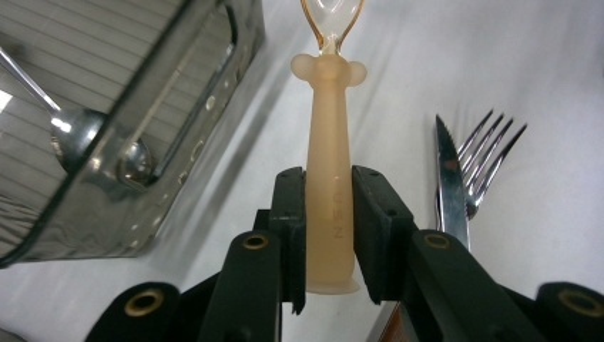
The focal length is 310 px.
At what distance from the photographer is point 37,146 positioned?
6.60 inches

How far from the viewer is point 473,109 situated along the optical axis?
0.18m

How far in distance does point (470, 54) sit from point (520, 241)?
113mm

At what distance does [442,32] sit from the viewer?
19.4 cm

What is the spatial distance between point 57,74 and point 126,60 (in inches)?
1.55

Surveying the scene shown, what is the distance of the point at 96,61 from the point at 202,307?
182mm

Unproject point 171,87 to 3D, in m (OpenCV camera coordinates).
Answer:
(-0.049, -0.032, 0.116)

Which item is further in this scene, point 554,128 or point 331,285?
point 554,128

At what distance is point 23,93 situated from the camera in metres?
0.18

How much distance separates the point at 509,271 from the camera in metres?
0.16

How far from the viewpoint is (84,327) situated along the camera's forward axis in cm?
14.6

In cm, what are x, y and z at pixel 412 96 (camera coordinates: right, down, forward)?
(6.5, -4.4, 18.2)

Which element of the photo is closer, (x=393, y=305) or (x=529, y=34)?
(x=393, y=305)

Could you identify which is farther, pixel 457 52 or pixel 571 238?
pixel 457 52

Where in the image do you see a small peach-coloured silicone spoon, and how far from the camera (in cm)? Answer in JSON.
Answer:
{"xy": [328, 171], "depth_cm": 8.7}

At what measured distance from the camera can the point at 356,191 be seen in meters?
0.09

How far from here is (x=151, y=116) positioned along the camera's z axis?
0.11 m

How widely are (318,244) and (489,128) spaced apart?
14.5cm
